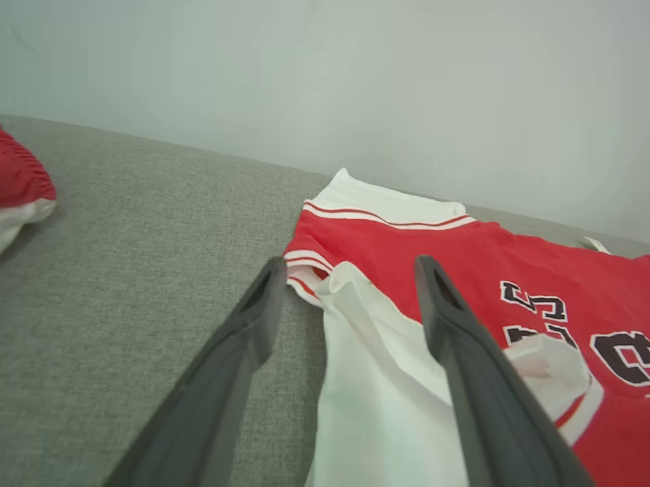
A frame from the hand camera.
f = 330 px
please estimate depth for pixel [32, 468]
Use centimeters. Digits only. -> 10.4
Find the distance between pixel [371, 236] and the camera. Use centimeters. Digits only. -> 23.8
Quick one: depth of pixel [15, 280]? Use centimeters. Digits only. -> 14.9
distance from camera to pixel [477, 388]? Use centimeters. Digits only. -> 6.3
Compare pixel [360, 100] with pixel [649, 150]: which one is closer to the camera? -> pixel [360, 100]
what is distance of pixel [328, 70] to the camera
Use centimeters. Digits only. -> 40.2
